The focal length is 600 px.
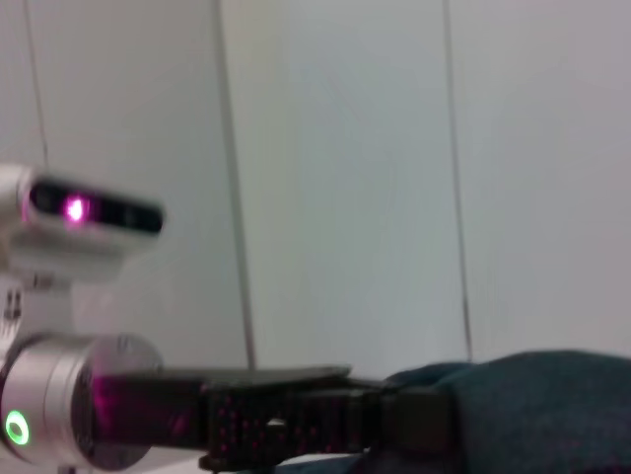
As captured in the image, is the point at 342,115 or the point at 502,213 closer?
the point at 502,213

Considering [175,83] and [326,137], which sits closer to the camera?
[326,137]

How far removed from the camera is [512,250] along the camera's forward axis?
462 millimetres

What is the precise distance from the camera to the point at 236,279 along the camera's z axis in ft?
3.876

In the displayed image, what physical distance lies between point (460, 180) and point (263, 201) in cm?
51.7

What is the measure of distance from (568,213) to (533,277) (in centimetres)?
6.1

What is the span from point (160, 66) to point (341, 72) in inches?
22.22

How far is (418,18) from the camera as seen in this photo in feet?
1.698

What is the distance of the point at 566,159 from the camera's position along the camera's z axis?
40.0 centimetres

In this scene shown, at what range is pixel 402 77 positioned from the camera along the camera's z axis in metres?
0.554

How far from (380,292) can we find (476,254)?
7.01 inches

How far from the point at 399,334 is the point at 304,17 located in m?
0.393

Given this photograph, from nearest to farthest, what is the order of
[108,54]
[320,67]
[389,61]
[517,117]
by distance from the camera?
[517,117] < [389,61] < [320,67] < [108,54]

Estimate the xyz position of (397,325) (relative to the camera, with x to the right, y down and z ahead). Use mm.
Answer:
(81, 91, 638)

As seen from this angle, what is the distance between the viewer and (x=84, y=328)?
1082 millimetres

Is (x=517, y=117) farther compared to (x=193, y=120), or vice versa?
(x=193, y=120)

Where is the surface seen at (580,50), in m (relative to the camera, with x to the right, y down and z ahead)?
(0.161, -0.118, 0.376)

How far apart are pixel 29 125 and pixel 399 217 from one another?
0.748 meters

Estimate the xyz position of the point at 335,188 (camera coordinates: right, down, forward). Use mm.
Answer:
(17, -62, 718)

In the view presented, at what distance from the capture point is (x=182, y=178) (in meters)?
1.131

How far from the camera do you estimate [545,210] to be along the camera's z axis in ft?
1.393

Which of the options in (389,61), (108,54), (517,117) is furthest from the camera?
(108,54)

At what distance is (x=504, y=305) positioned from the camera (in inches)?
18.96
